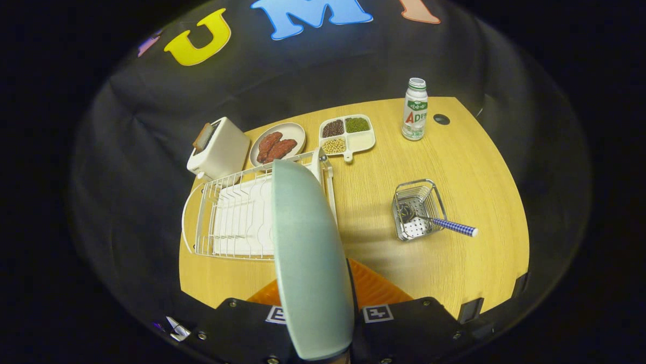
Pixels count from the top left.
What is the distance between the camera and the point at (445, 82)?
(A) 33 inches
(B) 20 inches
(B) 20 inches

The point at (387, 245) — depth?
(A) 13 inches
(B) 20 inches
(A) 13 inches

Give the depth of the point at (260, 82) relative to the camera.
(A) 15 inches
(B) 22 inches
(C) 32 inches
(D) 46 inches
(B) 22 inches

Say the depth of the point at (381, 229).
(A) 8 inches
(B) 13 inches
(B) 13 inches

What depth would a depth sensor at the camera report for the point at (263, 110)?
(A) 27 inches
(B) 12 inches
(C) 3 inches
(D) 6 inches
(A) 27 inches

